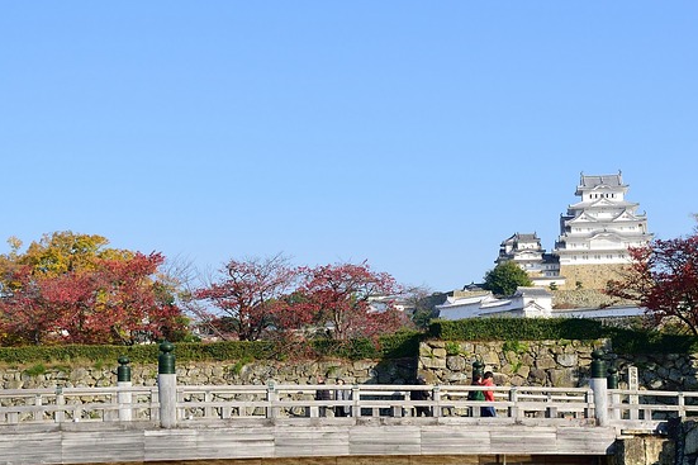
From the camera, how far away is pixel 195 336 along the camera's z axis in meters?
36.1

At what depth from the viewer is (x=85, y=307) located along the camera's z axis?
3486cm

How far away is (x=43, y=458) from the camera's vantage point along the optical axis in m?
16.4

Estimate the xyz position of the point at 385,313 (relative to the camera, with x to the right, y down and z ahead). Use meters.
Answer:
(1.08, 2.38, 34.31)

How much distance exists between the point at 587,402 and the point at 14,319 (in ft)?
66.6

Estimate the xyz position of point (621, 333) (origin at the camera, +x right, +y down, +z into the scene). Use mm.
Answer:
(7343, 2732, 31395)

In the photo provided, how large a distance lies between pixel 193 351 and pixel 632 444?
1673 cm

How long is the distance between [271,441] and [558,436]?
4750mm

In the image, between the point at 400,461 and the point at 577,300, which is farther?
the point at 577,300

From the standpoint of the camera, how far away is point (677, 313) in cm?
3154

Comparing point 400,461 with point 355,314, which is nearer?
point 400,461

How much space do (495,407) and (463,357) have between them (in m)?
11.5

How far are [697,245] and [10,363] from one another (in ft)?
62.5

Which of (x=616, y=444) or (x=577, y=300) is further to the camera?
(x=577, y=300)

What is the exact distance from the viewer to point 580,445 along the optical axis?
62.4ft

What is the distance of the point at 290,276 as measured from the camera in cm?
3448

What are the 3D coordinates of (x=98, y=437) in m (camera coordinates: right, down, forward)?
(-3.51, 2.88, 16.52)

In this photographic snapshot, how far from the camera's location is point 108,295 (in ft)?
115

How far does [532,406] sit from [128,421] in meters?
6.46

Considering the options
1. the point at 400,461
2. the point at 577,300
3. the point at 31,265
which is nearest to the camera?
the point at 400,461

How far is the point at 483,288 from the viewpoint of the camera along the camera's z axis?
7273 centimetres

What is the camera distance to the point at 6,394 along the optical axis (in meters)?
16.6

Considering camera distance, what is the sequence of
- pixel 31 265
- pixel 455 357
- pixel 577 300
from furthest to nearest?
pixel 577 300 → pixel 31 265 → pixel 455 357
